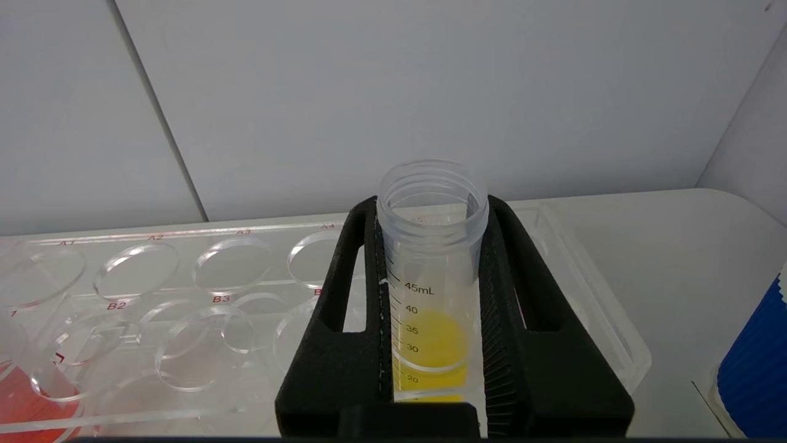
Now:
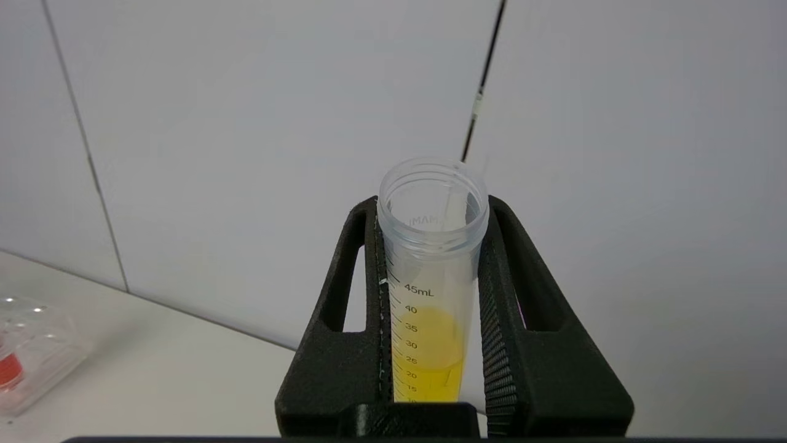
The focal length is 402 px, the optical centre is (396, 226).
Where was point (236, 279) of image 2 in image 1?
out of view
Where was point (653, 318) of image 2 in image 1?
out of view
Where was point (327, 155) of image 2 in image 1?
out of view
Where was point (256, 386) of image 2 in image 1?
out of view
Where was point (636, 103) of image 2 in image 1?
out of view
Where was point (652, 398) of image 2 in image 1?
[543, 73]
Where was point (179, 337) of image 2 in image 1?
out of view
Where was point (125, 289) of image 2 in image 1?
out of view
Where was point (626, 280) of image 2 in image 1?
out of view
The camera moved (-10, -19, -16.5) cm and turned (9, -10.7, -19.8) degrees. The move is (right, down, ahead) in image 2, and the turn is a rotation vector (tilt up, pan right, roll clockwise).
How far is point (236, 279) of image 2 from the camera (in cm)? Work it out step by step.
Same point in image 1: out of view, so can't triangulate
Estimated depth: about 47.5 cm
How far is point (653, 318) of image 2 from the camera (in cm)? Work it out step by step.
Same point in image 1: out of view, so can't triangulate
Estimated depth: about 36.1 cm
